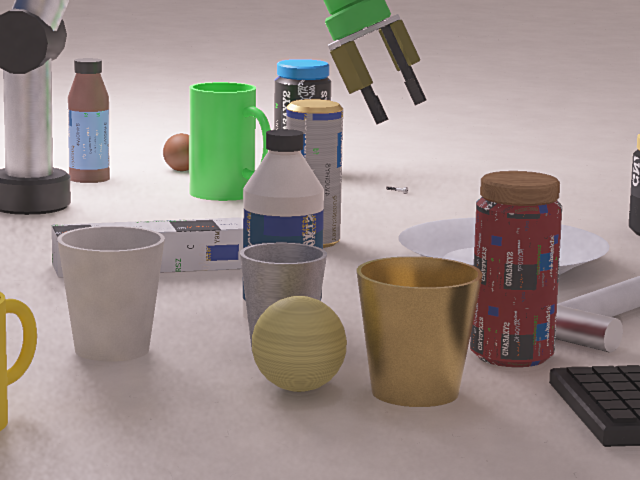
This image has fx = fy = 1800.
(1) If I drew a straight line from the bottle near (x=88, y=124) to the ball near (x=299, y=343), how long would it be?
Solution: About 2.5 feet.
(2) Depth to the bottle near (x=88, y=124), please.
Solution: About 6.4 feet.
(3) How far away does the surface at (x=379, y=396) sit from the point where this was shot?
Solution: About 4.2 feet.
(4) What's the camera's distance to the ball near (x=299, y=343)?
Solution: About 4.1 feet.
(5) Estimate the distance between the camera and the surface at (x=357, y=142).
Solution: About 7.3 feet.
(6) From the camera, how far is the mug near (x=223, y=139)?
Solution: About 6.1 feet.
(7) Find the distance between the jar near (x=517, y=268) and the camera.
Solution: About 4.3 feet.
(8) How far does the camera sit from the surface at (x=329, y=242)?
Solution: About 5.5 feet.
